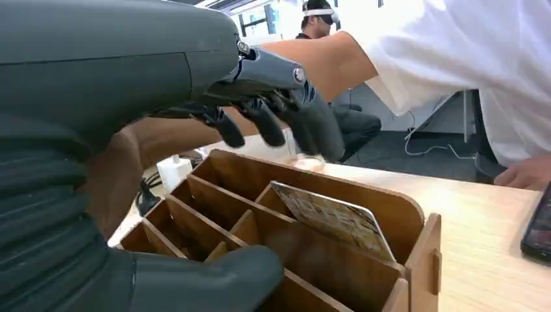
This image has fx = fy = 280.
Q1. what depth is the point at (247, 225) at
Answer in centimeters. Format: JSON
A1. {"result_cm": 18.7}

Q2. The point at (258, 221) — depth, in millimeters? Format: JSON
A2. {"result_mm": 189}

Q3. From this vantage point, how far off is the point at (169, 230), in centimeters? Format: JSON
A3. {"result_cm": 26.0}

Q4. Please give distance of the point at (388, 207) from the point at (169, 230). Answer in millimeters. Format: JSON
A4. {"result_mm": 198}

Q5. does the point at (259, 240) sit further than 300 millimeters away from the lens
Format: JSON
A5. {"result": false}

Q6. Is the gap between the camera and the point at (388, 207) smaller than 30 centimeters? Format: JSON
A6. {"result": true}

